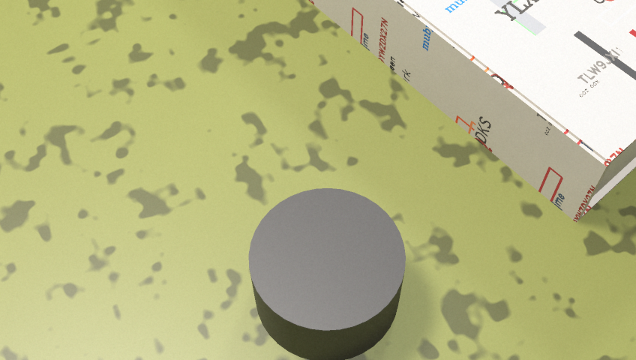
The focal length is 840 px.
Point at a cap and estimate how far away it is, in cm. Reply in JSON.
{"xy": [327, 273], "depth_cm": 20.3}
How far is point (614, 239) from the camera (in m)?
0.233
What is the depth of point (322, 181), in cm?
24.3
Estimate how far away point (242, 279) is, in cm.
22.8
